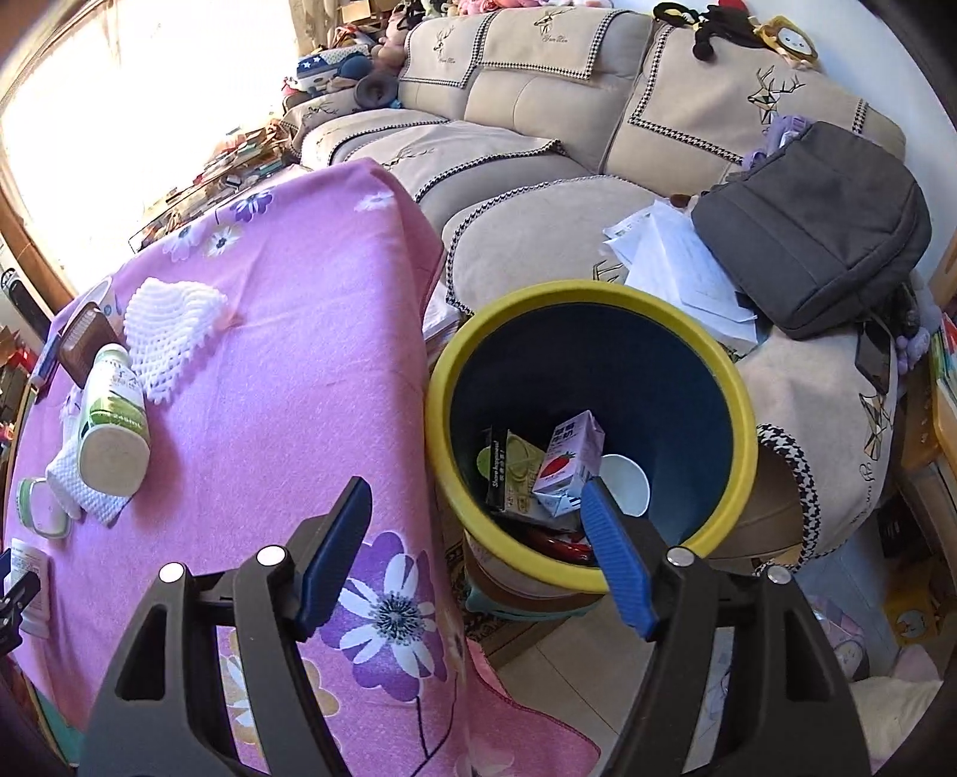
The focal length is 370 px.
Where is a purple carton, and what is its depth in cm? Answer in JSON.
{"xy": [573, 457], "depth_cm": 33.6}
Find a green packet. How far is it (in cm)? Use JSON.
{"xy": [509, 462], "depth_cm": 32.5}
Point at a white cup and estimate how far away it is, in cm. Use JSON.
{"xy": [622, 476], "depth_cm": 36.0}
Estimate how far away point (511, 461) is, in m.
0.327
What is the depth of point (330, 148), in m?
1.191
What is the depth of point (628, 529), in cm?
8.5
